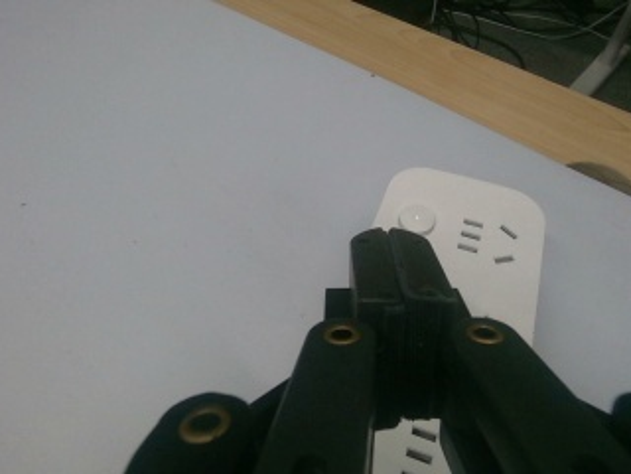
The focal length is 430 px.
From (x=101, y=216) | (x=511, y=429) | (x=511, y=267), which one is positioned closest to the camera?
(x=511, y=429)

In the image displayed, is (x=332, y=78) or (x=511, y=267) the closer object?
(x=511, y=267)

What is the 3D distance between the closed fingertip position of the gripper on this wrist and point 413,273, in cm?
3.0

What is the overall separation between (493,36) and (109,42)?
1486 mm

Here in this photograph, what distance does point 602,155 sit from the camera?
0.832 feet

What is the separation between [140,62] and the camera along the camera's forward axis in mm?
301

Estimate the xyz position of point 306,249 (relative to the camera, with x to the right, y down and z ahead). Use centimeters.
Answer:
(-0.4, 0.6, 20.5)

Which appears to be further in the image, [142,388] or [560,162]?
[560,162]

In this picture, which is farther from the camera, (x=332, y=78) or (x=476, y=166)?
(x=332, y=78)

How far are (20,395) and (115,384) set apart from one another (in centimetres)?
3.6

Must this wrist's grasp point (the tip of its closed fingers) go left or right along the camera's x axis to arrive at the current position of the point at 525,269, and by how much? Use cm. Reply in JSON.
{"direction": "right", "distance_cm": 6.4}

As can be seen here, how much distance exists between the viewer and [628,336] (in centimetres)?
17.1

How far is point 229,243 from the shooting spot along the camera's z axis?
20.9 cm

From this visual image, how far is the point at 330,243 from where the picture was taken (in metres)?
0.206

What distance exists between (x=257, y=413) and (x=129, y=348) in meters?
0.141

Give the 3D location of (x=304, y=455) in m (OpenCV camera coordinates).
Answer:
(-0.001, 0.025, 0.048)

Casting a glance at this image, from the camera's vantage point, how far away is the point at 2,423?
0.167 metres

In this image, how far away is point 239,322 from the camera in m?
0.185

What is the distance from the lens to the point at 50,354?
0.596ft

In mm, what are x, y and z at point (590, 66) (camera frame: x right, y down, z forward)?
(882, -547, 1316)

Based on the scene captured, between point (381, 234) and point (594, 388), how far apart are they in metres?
0.124

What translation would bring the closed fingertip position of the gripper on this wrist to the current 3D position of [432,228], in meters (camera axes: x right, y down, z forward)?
(0.032, -0.010, 0.057)

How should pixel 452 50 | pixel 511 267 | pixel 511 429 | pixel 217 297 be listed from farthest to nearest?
1. pixel 452 50
2. pixel 217 297
3. pixel 511 267
4. pixel 511 429

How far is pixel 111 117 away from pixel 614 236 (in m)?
0.287

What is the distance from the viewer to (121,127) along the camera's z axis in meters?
0.263

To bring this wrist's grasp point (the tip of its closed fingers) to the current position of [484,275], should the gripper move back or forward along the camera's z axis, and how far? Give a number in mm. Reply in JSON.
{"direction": "forward", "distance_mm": 44}

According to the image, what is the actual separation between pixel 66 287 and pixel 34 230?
0.043m
